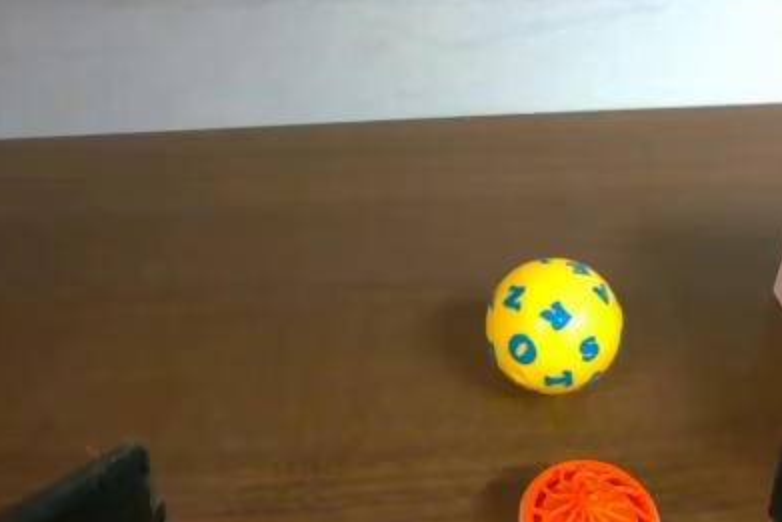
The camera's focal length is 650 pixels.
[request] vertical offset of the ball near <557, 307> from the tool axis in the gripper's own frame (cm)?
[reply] Down 7.9cm.
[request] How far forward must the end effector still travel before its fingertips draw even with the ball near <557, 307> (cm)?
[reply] Approximately 17.8cm.
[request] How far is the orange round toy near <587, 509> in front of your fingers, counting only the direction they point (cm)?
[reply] Approximately 10.8cm.
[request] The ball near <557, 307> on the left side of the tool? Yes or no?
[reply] No.
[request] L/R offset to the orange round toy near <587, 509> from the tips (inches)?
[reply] Right 1.7in.
